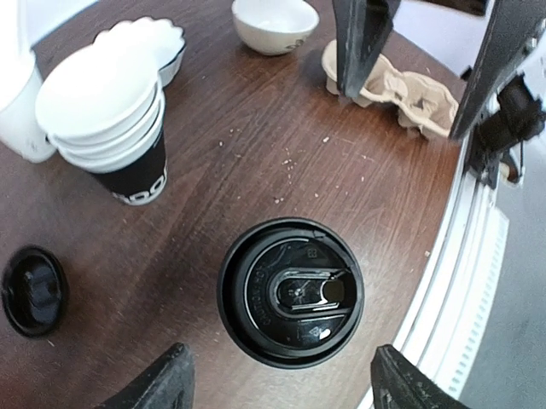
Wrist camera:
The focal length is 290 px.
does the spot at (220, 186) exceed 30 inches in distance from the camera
no
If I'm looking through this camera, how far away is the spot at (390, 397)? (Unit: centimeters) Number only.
7.6
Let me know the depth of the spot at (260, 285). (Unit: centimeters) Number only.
14.4
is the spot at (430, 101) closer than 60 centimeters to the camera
yes
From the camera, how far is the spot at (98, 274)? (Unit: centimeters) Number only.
23.6
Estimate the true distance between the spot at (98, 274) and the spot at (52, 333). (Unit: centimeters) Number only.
8.3
